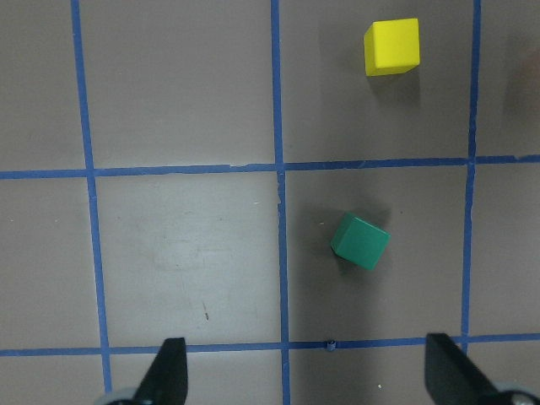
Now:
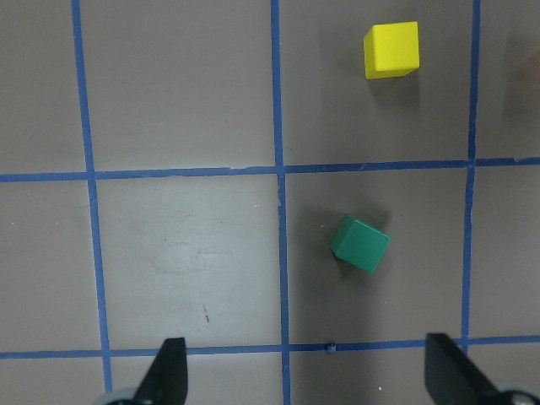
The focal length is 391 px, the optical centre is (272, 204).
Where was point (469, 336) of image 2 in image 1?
[469, 334]
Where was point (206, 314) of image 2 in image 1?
[205, 311]
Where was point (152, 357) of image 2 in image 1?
[152, 355]
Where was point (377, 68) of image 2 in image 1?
[377, 65]
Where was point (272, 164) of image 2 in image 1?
[272, 161]
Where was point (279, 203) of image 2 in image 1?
[279, 201]
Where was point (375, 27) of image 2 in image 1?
[375, 24]
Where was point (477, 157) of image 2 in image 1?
[477, 155]
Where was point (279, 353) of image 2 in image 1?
[279, 351]
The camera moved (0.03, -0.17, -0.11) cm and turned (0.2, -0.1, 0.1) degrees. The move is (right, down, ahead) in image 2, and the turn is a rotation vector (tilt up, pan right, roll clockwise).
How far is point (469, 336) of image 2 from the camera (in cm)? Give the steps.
Same point in image 1: (469, 334)
Lens distortion: small
With the camera's turn undone = (469, 334) rotated by (-0.2, 0.1, -0.1) degrees = (470, 335)
Parallax in x = 470 - 469 = 1 px, too small to triangulate
Estimated depth ≈ 52.2 cm
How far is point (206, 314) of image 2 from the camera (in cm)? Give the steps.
Same point in image 1: (205, 311)
Lens distortion: small
With the camera's turn undone = (205, 311) rotated by (-0.2, 0.1, -0.1) degrees = (206, 313)
Parallax in y = 313 - 314 = -1 px, too small to triangulate
Estimated depth ≈ 51.6 cm
